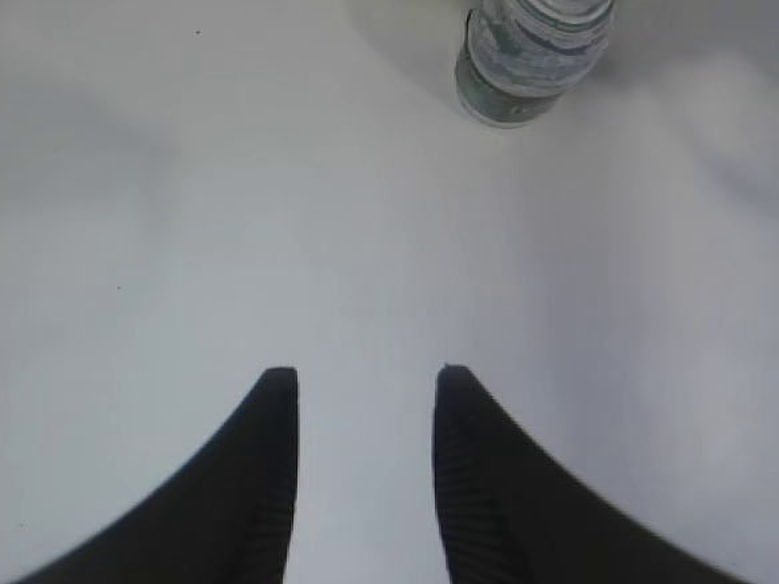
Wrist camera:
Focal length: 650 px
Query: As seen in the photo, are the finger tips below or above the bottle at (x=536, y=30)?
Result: Below
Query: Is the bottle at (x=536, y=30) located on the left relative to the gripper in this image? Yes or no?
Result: No
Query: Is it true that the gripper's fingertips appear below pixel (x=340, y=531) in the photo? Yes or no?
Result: No
